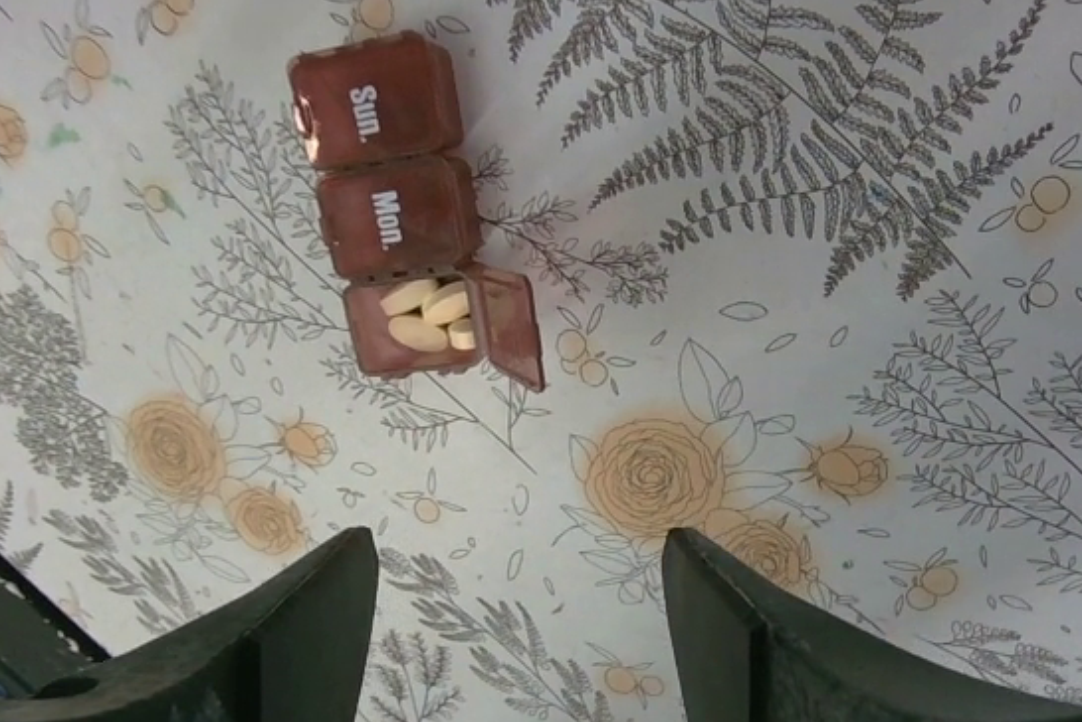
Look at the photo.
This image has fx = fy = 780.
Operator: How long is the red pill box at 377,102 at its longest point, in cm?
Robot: About 4.2 cm
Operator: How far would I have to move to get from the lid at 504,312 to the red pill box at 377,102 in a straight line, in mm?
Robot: About 64 mm
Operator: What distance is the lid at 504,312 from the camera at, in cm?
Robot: About 18.4 cm
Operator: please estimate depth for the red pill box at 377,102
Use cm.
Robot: About 19.4 cm
